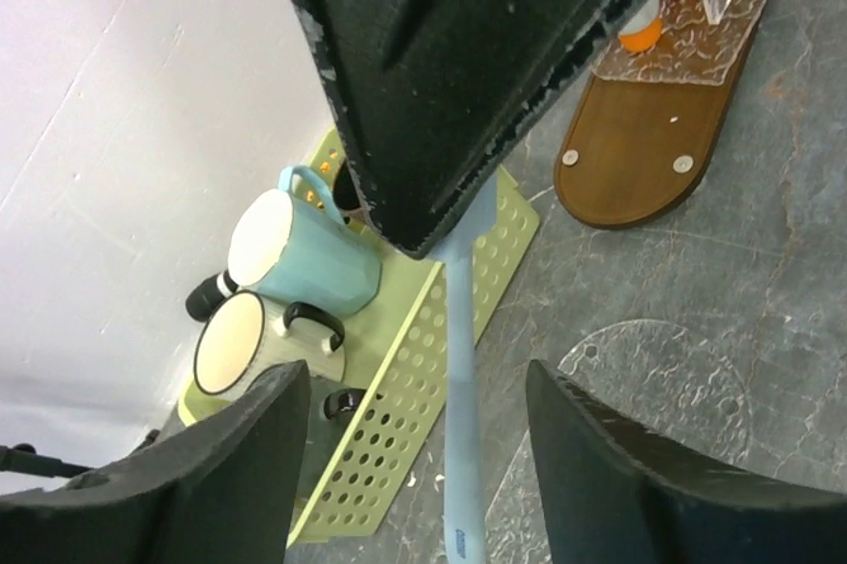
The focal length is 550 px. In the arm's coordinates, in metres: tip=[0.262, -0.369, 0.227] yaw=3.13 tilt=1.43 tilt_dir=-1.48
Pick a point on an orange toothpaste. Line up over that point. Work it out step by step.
Orange toothpaste: pixel (640, 31)
Going straight down, the gripper lands at: (659, 491)
Gap right in the picture ≈ 0.065 m, after correcting for the viewing angle (in raw pixels, the point is left of the landing spot)
Gap up in the picture ≈ 0.275 m
Picture right, in the arm's axes = (cos(yaw), sin(yaw)) = (cos(3.13), sin(3.13)) = (-1.000, 0.012)
Picture up, in the arm's axes = (-sin(yaw), cos(yaw)) = (-0.012, -1.000)
Move = gap right × picture right + gap up × picture up = 0.065 × (-1.000, 0.012) + 0.275 × (-0.012, -1.000) = (-0.068, -0.274) m
New position = tip + move = (0.262, -0.369) + (-0.068, -0.274) = (0.194, -0.643) m
Distance to move = √((-0.068)² + (-0.274)²) = 0.282 m
Lined up before moving (within 0.02 m)? 0.282 ≥ 0.02, so no
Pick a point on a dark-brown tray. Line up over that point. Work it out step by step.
Dark-brown tray: pixel (640, 141)
Going straight down, the gripper lands at: (659, 491)
Gap right in the picture ≈ 0.044 m, after correcting for the viewing angle (in raw pixels, the point is left of the landing spot)
Gap up in the picture ≈ 0.207 m
Picture right, in the arm's axes = (cos(yaw), sin(yaw)) = (cos(3.13), sin(3.13)) = (-1.000, 0.012)
Picture up, in the arm's axes = (-sin(yaw), cos(yaw)) = (-0.012, -1.000)
Move = gap right × picture right + gap up × picture up = 0.044 × (-1.000, 0.012) + 0.207 × (-0.012, -1.000) = (-0.046, -0.206) m
New position = tip + move = (0.262, -0.369) + (-0.046, -0.206) = (0.216, -0.575) m
Distance to move = √((-0.046)² + (-0.206)²) = 0.211 m
Lined up before moving (within 0.02 m)? 0.211 ≥ 0.02, so no
